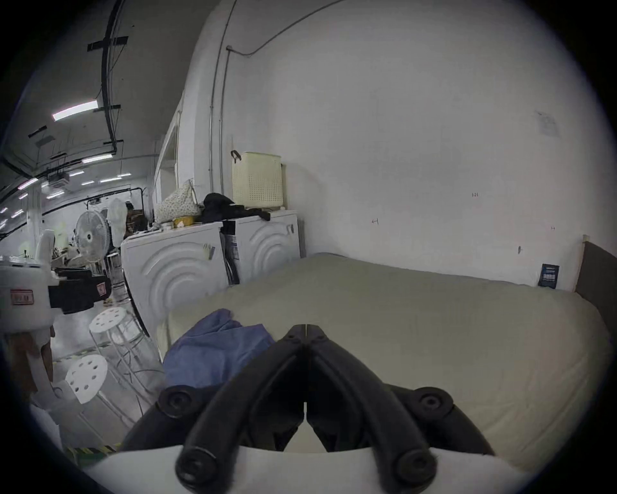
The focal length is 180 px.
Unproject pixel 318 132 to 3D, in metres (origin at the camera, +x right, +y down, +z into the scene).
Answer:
(0.078, -0.913, 1.277)

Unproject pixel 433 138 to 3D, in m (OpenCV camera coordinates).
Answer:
(0.737, -0.642, 0.781)

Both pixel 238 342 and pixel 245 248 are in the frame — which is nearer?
pixel 238 342

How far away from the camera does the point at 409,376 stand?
32.2cm

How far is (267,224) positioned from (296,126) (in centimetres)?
95.1

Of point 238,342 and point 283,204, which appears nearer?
point 238,342

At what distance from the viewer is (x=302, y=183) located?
59.07 inches

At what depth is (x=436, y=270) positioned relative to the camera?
0.942m

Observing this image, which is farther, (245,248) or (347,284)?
(245,248)

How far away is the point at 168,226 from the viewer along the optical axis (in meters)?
0.867

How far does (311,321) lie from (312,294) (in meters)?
0.198

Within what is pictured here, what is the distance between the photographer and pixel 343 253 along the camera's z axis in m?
1.386

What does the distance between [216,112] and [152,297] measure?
1.932 meters

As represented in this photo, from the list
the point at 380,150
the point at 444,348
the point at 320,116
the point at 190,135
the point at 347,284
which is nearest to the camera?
the point at 444,348

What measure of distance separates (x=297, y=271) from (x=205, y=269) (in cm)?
52.5

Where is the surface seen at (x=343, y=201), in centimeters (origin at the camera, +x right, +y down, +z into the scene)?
(25.5, -33.4, 128.8)

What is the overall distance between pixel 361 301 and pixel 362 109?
4.026 feet

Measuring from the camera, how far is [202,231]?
857 mm

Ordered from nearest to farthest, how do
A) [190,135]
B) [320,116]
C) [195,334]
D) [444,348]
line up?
[444,348] → [195,334] → [320,116] → [190,135]

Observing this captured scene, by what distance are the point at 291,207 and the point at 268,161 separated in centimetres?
46.7

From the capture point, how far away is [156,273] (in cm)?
67.4

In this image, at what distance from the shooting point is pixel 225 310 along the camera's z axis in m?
0.659

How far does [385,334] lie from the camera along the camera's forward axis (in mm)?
486
